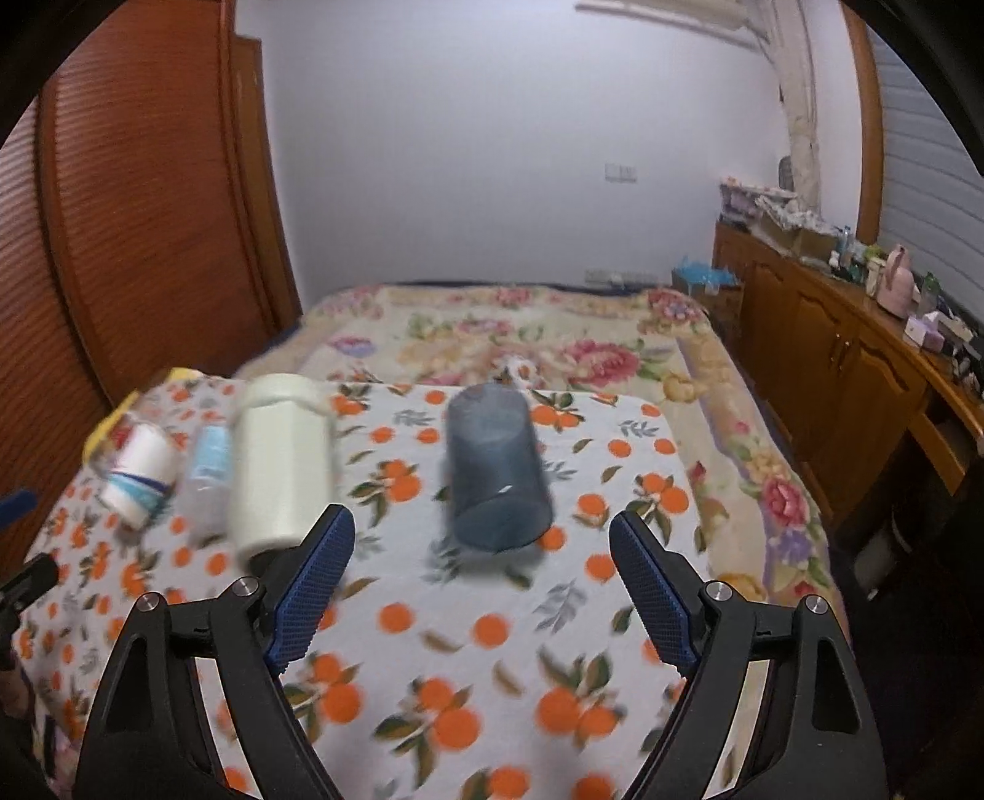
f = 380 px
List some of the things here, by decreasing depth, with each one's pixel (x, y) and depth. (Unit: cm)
1. cardboard box: [785, 241]; 106.6 cm
2. clear plastic bottle: [202, 499]; 21.5 cm
3. dark gray cup: [500, 500]; 20.0 cm

